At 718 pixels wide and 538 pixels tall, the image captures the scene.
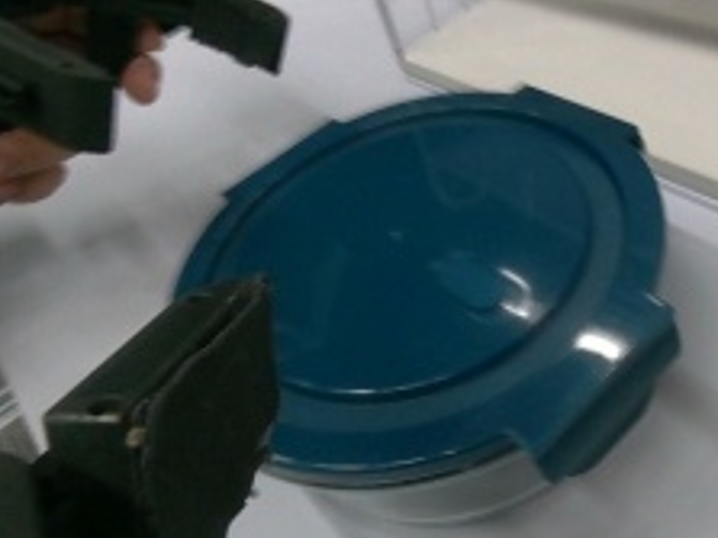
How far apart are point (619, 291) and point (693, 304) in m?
0.085

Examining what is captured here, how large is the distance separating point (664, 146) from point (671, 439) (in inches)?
5.02

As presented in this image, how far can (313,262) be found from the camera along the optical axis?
0.714 ft

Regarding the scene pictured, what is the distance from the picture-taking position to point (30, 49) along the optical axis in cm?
19.5

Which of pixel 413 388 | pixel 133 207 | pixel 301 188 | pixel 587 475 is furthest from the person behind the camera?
pixel 133 207

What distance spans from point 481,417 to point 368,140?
4.54 inches

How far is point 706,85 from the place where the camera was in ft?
0.941

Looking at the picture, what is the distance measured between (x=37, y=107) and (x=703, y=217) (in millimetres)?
225

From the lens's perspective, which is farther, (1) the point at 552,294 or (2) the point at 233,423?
(1) the point at 552,294

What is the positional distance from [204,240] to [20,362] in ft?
0.503

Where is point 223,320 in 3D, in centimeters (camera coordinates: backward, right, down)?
(-8.6, -1.5, 0.6)

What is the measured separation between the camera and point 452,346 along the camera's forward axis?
0.176 meters

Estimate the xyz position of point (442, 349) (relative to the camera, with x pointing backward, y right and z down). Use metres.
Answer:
(-0.176, 0.022, 0.020)

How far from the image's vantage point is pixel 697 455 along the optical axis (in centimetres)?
19.5

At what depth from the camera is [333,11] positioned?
0.498m

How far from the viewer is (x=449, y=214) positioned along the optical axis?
0.692 ft

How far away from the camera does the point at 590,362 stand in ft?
0.510

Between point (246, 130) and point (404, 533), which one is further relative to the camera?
point (246, 130)

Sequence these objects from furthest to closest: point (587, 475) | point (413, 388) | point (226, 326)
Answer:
point (587, 475)
point (413, 388)
point (226, 326)

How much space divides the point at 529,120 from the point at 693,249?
8.5cm

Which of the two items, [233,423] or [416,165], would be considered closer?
[233,423]

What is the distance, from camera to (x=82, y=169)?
44.9cm

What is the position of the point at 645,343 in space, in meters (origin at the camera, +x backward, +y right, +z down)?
(-0.153, 0.066, 0.017)
